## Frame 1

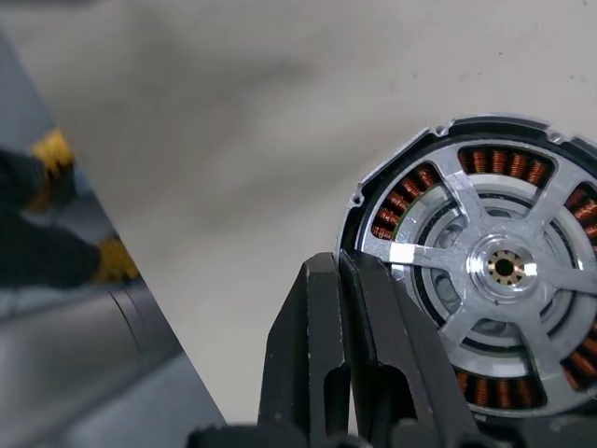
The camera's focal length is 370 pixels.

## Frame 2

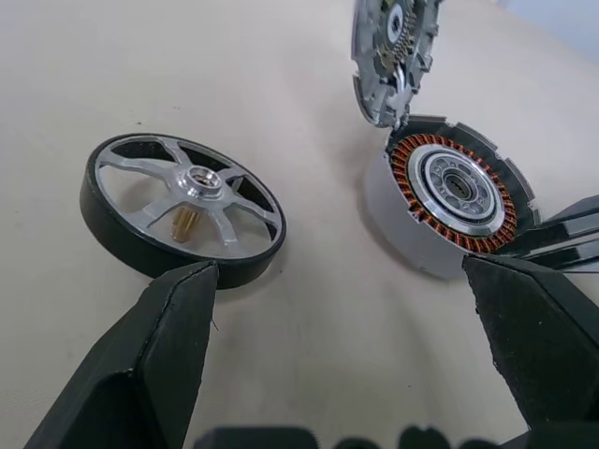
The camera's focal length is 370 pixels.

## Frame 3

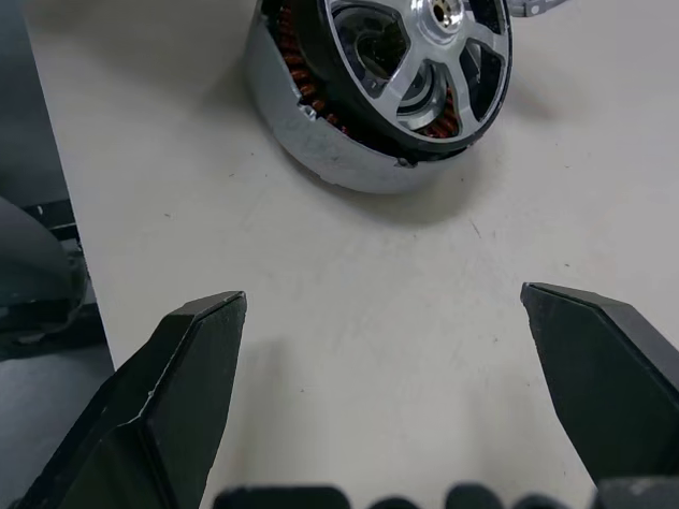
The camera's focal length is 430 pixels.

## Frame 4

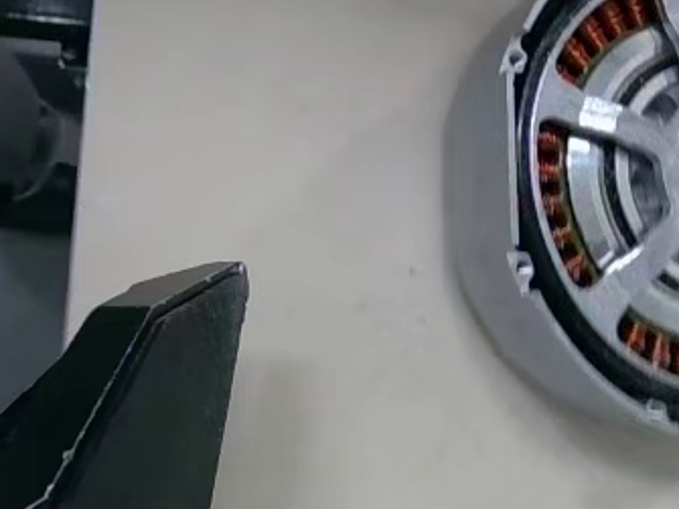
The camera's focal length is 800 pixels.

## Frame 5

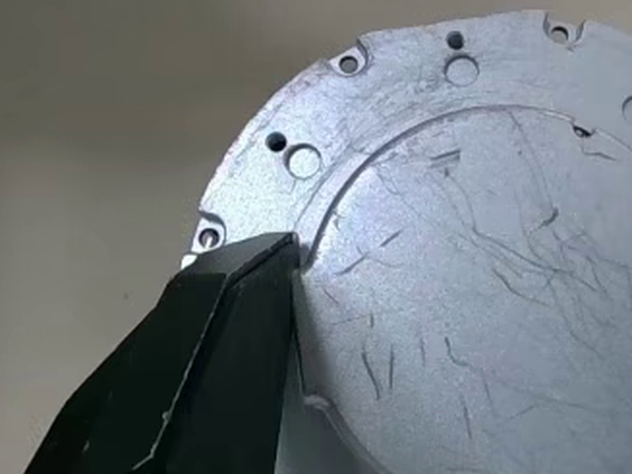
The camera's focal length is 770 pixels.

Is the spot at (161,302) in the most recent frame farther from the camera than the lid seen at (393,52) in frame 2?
No
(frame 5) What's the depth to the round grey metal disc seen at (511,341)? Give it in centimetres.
9.5 cm
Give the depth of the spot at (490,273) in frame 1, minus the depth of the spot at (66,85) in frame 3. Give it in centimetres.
-4.5 cm
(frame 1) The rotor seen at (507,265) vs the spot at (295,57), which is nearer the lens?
The rotor seen at (507,265)
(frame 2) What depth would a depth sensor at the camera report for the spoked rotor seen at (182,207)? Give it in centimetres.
13.5 cm
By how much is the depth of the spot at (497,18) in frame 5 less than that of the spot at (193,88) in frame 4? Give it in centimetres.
4.9 cm
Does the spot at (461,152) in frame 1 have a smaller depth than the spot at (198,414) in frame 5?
No
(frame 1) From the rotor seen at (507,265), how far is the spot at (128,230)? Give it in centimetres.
14.2 cm
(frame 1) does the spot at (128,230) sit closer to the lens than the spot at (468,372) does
No
